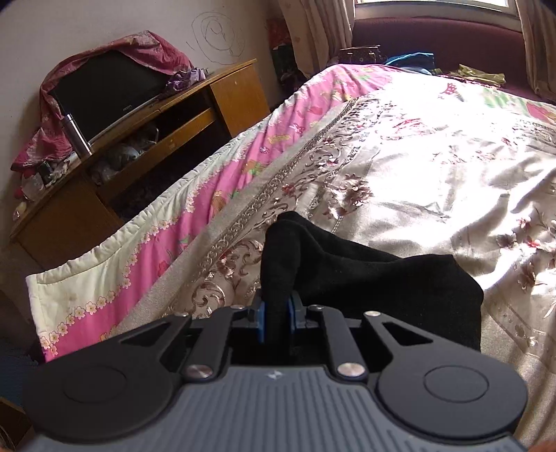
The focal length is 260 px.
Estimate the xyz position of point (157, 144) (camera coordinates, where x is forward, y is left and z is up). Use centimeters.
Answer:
(87.0, 44.6, 34.4)

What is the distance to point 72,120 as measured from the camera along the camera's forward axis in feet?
2.216

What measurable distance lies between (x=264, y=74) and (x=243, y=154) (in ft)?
5.558

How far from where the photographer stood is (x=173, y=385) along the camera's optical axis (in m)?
0.051

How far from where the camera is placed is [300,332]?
8.5 cm

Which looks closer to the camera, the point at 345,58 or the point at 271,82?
the point at 345,58

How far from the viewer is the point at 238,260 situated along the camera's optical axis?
364mm

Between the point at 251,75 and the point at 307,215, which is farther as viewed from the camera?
the point at 251,75

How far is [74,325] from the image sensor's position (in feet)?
1.069

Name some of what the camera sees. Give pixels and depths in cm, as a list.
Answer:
- patterned bedspread (434,167): 38.2 cm
- pink quilt (243,146): 65.2 cm

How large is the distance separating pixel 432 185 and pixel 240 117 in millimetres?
1020

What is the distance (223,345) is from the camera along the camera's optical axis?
66 millimetres

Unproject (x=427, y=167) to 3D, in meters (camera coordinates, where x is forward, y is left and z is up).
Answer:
(0.387, -0.267, 0.120)

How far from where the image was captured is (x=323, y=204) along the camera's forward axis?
1.296ft

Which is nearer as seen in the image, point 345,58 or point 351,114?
point 351,114

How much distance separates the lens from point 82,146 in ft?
2.438

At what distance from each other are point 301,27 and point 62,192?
6.364 feet

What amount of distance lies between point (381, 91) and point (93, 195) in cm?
104.3
